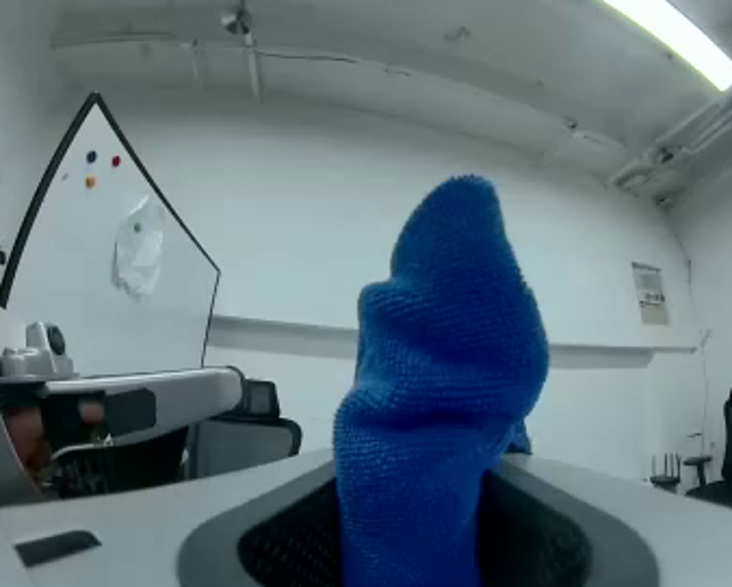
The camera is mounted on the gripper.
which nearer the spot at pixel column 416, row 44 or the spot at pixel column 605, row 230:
spot at pixel column 416, row 44
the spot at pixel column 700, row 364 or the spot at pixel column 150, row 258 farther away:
spot at pixel column 700, row 364
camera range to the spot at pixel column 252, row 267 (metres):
1.80
